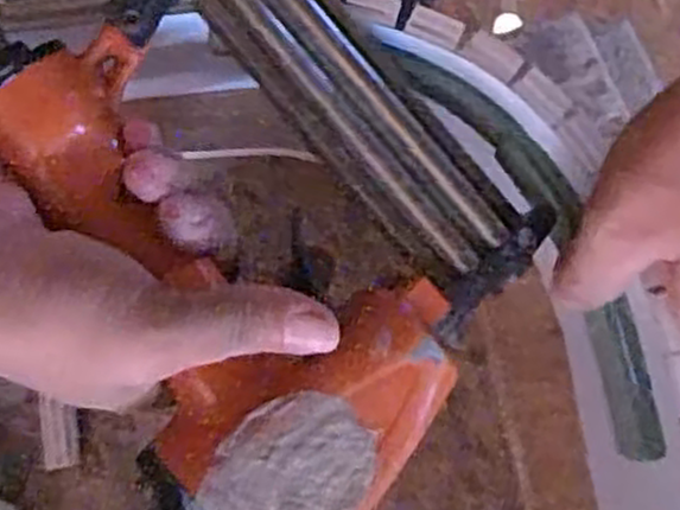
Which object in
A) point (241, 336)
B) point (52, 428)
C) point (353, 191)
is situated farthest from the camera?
point (52, 428)

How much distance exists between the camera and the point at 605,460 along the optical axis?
0.43 meters

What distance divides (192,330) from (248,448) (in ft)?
0.14

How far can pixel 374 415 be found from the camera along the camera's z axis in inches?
12.62

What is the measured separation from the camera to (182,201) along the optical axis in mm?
306

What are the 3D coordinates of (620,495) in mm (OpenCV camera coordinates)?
(116, 100, 428)

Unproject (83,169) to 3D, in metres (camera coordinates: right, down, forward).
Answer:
(-0.087, -0.029, 0.307)

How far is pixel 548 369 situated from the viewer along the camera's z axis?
0.42m

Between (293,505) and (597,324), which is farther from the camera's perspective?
(597,324)

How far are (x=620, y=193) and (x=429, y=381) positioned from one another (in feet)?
0.29

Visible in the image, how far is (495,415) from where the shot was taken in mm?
421

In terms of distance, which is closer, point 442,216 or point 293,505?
point 293,505

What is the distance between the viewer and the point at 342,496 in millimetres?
316

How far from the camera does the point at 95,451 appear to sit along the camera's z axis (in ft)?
1.32

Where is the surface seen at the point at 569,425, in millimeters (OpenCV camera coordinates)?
(95, 71, 425)

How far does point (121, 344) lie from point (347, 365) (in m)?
0.08

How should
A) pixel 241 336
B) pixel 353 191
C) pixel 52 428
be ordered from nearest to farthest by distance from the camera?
pixel 241 336
pixel 353 191
pixel 52 428

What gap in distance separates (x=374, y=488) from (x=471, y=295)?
0.245 ft

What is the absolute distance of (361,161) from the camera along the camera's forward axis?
33.8 cm

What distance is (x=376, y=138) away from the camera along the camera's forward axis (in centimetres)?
33.8

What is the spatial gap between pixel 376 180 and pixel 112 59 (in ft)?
0.34

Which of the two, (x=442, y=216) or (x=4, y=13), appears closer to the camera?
(x=4, y=13)

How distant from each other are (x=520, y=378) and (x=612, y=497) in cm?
6.1
